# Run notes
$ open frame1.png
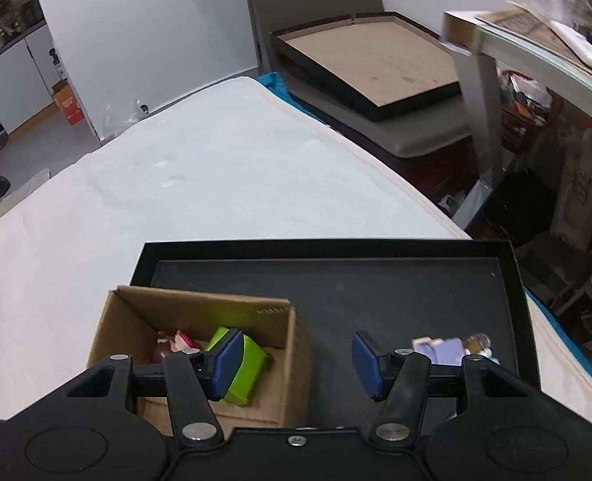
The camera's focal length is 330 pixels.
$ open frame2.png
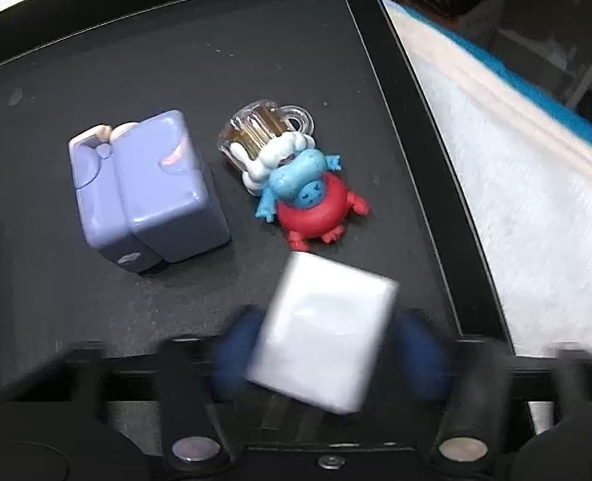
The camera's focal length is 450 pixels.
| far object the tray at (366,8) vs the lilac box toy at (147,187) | The tray |
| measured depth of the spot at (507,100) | 164 millimeters |
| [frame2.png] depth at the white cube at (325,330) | 122 millimeters |
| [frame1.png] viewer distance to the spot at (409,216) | 350 millimeters |
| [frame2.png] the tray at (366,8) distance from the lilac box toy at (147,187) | 118 millimeters |
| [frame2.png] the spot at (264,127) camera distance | 154 millimeters |
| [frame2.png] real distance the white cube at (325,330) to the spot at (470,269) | 49 millimeters |
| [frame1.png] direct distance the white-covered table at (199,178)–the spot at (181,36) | 1144 millimeters |
